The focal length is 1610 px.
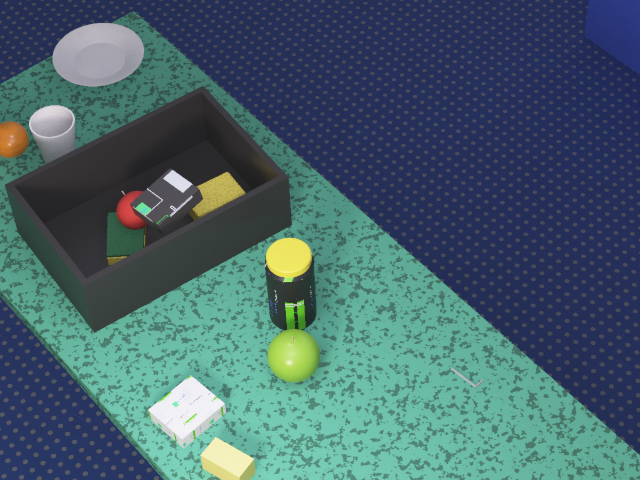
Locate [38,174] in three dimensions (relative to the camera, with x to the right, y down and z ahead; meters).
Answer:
(-0.459, -0.107, 2.617)

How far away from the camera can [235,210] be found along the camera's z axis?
256.7 cm

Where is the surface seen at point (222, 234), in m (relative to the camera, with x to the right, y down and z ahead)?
(-0.157, -0.009, 2.587)

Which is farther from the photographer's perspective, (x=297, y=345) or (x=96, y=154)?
(x=96, y=154)

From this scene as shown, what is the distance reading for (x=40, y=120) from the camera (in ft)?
9.051

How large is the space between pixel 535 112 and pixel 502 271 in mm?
505

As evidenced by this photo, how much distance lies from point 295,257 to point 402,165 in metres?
1.391

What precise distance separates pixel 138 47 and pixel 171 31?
1190mm

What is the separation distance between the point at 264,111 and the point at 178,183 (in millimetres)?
1367

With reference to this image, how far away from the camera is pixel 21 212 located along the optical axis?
2.594 metres

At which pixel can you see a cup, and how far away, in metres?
(53,131), 2.788 metres

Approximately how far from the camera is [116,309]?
2.549 meters

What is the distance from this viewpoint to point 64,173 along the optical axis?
8.702 ft

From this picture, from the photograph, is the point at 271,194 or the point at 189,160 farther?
the point at 189,160

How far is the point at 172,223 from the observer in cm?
256.5

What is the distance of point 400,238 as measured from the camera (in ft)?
11.994

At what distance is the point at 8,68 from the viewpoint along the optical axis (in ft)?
13.304

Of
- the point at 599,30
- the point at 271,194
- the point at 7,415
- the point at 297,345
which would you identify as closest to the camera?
the point at 297,345
